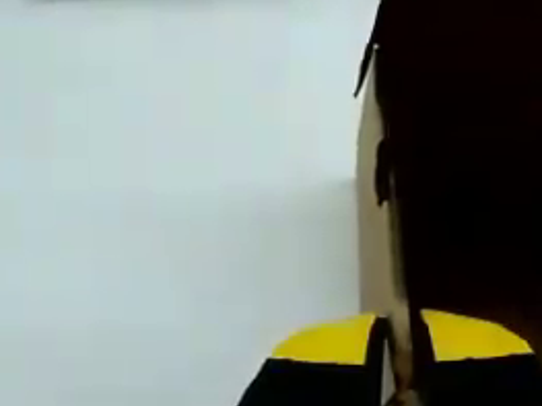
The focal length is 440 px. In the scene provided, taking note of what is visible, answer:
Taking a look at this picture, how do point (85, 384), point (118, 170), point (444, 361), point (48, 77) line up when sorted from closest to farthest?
point (444, 361)
point (85, 384)
point (118, 170)
point (48, 77)

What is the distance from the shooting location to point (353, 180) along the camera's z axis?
25.9cm

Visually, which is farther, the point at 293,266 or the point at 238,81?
the point at 238,81

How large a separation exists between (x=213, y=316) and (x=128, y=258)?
59 millimetres

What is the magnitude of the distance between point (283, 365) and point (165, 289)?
0.470 feet

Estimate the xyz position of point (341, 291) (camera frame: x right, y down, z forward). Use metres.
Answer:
(0.033, 0.045, 0.216)

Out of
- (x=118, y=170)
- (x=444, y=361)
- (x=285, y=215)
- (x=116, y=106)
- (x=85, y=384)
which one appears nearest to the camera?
(x=444, y=361)

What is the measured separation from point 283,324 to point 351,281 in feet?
0.137

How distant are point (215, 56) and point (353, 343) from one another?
29.6 cm

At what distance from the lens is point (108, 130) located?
0.294 m

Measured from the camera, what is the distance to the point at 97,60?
1.148 feet

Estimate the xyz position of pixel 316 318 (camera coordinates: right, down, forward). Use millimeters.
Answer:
(20, 56, 209)

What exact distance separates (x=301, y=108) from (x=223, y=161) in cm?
7.2

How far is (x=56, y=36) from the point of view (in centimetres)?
38.3

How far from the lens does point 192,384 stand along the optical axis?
19.2cm

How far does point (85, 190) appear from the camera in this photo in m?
0.263

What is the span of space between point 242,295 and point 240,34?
243 mm

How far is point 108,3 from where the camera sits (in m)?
0.419

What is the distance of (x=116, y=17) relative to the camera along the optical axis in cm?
39.7

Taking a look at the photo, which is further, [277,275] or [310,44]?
[310,44]

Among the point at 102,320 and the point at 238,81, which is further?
the point at 238,81

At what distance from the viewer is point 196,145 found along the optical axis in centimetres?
28.4

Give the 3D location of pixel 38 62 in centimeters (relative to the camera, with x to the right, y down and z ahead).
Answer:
(-22.8, -11.3, 35.5)
